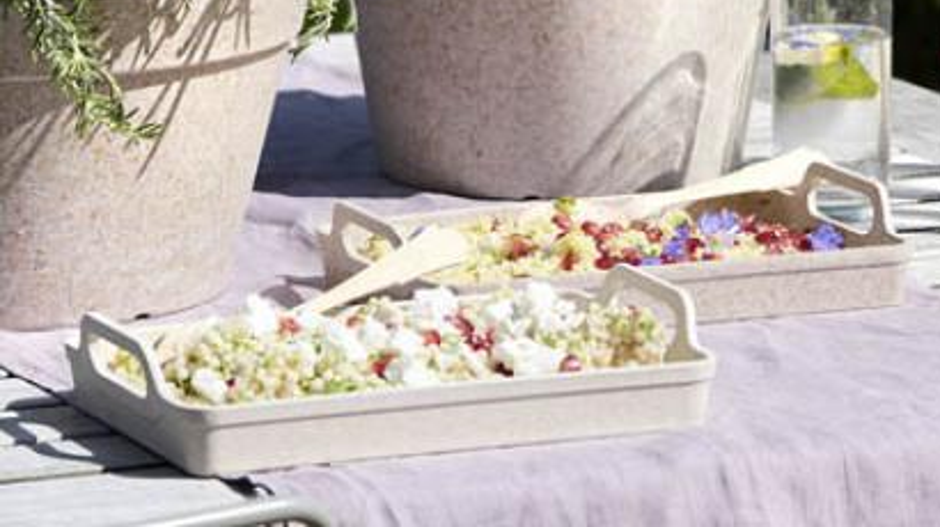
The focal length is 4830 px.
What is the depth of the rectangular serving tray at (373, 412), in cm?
209.6
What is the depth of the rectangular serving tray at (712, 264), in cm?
228.9
